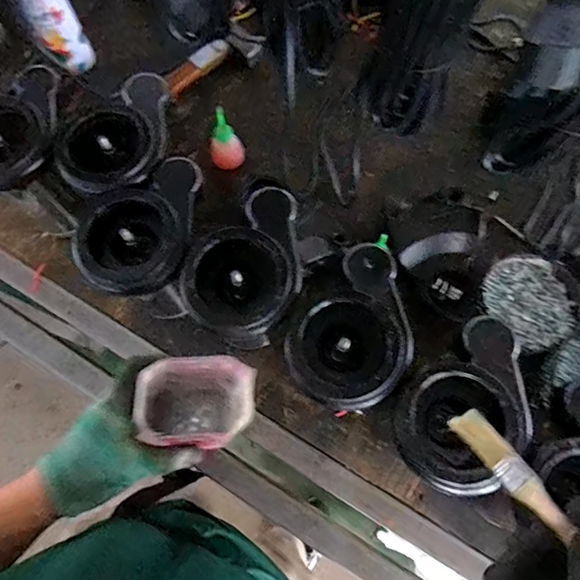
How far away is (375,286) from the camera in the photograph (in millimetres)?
471

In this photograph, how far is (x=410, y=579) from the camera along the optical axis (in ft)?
1.812

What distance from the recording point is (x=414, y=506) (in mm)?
562

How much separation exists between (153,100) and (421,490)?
1.913 feet

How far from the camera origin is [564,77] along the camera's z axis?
0.189 m

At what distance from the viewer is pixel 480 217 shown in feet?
1.998

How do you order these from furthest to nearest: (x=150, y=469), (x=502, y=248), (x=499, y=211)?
(x=499, y=211), (x=502, y=248), (x=150, y=469)

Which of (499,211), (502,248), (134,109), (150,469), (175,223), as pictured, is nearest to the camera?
(150,469)

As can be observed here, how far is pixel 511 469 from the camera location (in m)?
0.316

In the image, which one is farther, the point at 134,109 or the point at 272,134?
the point at 272,134

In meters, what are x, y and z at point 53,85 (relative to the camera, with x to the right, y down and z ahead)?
(-0.299, -0.258, 0.573)

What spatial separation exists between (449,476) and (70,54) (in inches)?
32.32

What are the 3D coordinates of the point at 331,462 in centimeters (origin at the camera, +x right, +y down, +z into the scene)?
(5.3, 22.3, 58.6)

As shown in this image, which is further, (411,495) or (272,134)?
(272,134)

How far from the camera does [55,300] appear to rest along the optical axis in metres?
0.686

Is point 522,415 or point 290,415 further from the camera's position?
point 290,415

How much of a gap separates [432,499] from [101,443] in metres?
0.395

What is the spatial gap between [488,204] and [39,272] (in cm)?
68.5

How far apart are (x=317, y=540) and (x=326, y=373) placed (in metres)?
0.258

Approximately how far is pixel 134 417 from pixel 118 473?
60 mm

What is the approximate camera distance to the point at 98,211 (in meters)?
0.494

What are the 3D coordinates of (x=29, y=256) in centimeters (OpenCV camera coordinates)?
(-39.2, -5.0, 68.4)

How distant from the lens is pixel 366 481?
57.9 cm
